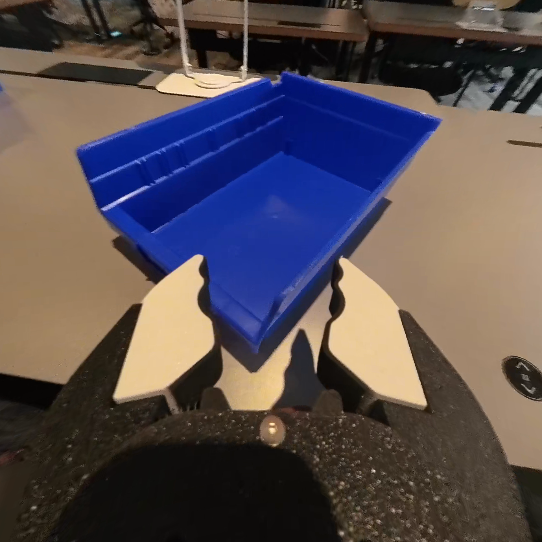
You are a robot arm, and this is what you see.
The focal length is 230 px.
Input: distance from camera to pixel x=436, y=38? Round it.
Output: 128cm
Input: distance from camera to pixel x=38, y=78? Round it.
Output: 52cm
Input: distance from camera to pixel x=472, y=70? Round it.
Output: 182cm
Input: distance from camera to pixel x=155, y=153? Round it.
Output: 23cm
